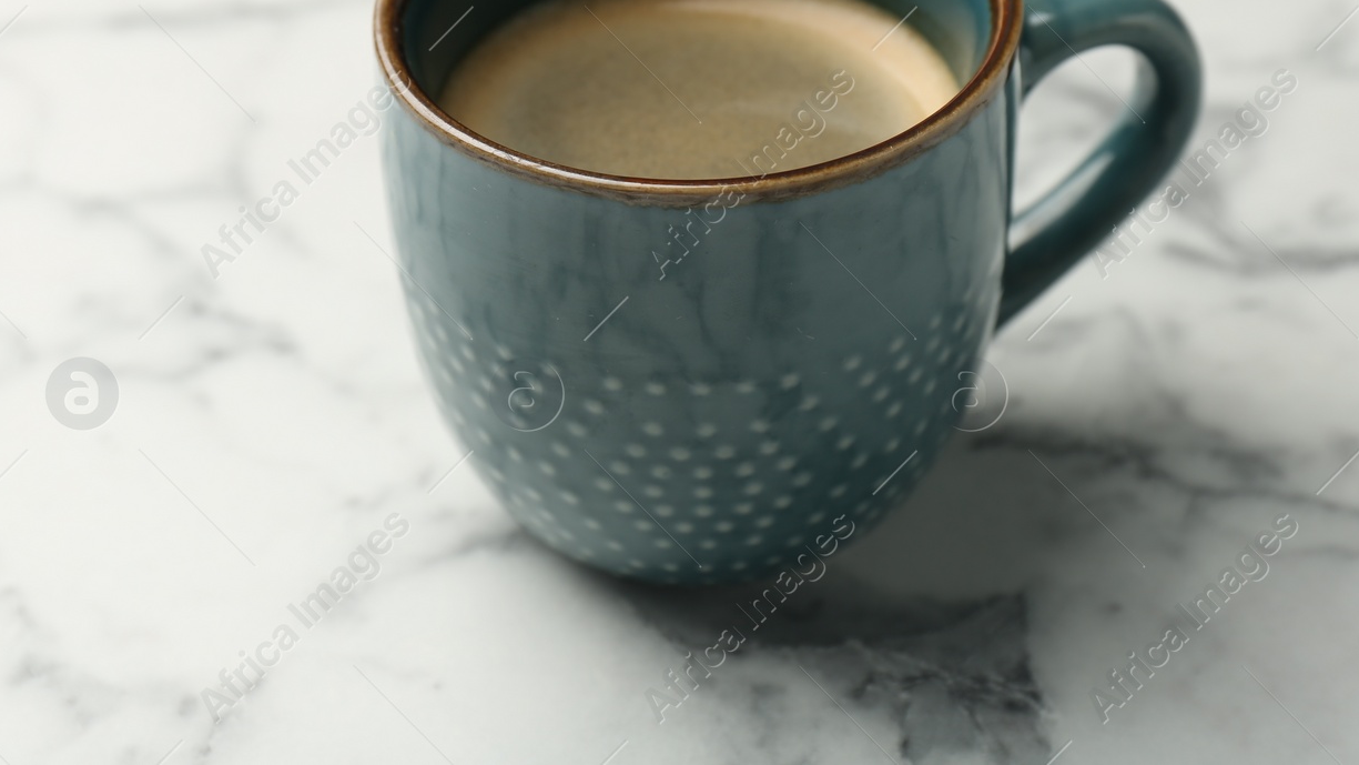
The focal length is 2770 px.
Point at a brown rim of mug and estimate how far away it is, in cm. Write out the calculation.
Pixel: (713, 188)
Edges: (378, 44), (1017, 12)
Apparent size = sqrt((1017 - 378)^2 + (44 - 12)^2) = 640 px
True size ≈ 8.1 cm
Distance = focal length * true size / apparent size = 2770 * 8.1 / 640 = 35.1 cm
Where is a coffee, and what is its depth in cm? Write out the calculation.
Pixel: (698, 78)
Edges: (446, 86), (950, 71)
Apparent size = sqrt((950 - 446)^2 + (86 - 71)^2) = 504 px
True size ≈ 7.2 cm
Distance = focal length * true size / apparent size = 2770 * 7.2 / 504 = 39.6 cm
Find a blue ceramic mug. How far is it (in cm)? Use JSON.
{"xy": [766, 263], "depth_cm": 33.8}
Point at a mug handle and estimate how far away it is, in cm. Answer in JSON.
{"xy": [1124, 146], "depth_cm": 40.0}
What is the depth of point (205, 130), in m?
0.47
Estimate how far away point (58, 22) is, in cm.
50.2
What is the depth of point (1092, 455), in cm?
41.4
